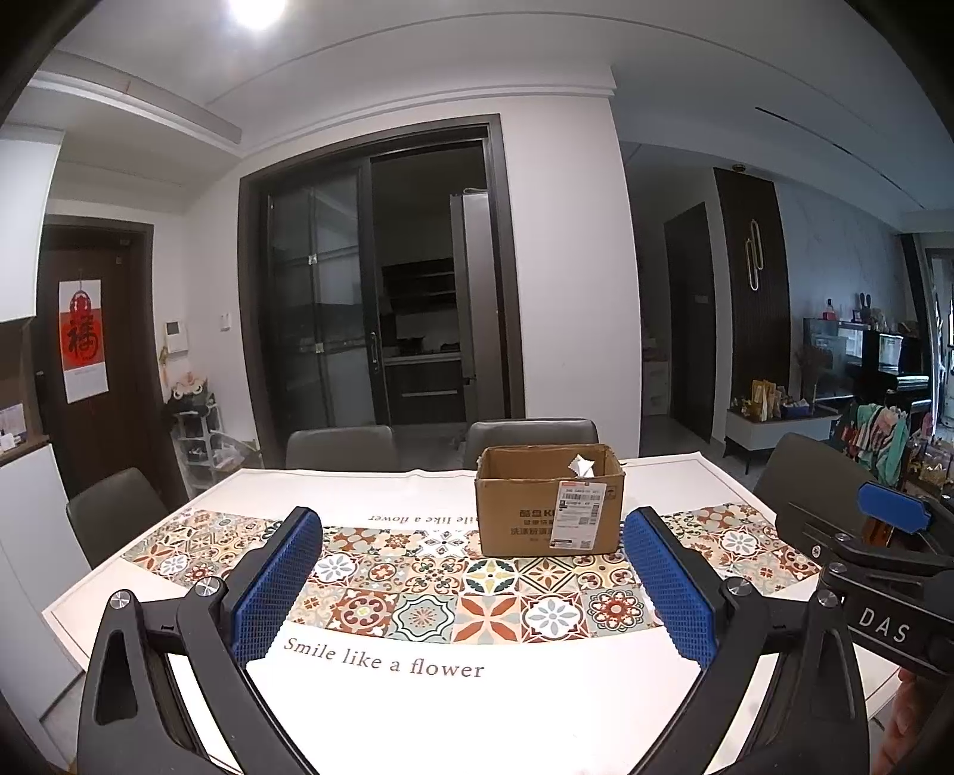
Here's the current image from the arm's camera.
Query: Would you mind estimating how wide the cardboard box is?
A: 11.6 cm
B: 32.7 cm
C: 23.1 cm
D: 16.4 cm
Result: C
